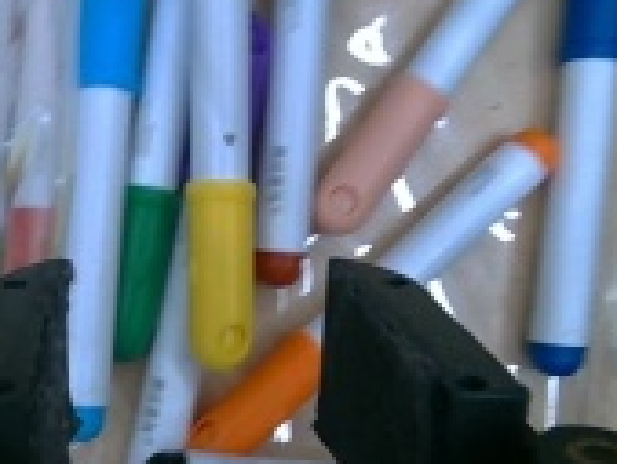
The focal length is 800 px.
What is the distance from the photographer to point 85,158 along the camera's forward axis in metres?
0.20

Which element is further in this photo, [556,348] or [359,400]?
[556,348]

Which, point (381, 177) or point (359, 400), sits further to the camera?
point (381, 177)

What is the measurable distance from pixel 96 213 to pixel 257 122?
51mm

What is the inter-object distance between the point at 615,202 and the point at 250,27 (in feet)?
0.41

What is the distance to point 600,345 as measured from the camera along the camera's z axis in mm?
264

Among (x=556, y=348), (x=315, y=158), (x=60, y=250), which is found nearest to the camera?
(x=60, y=250)

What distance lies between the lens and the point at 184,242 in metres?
0.21

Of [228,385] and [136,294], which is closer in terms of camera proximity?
[136,294]

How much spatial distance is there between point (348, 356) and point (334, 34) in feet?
0.52

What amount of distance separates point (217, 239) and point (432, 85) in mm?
81

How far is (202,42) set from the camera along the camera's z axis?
0.674 ft

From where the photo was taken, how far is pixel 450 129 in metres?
0.25

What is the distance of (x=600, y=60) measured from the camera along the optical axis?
0.25 metres

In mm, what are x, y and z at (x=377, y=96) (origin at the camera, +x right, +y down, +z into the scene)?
(18, -39, 241)

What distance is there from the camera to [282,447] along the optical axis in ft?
0.76

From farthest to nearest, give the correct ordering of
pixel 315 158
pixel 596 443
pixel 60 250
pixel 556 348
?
1. pixel 556 348
2. pixel 315 158
3. pixel 60 250
4. pixel 596 443

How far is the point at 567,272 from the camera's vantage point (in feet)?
0.81

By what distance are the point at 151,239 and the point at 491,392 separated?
0.14 metres

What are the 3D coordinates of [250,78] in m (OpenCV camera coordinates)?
(-0.017, -0.041, 0.219)

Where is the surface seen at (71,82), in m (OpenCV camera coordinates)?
(-0.061, -0.039, 0.200)

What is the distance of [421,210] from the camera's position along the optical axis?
0.25m
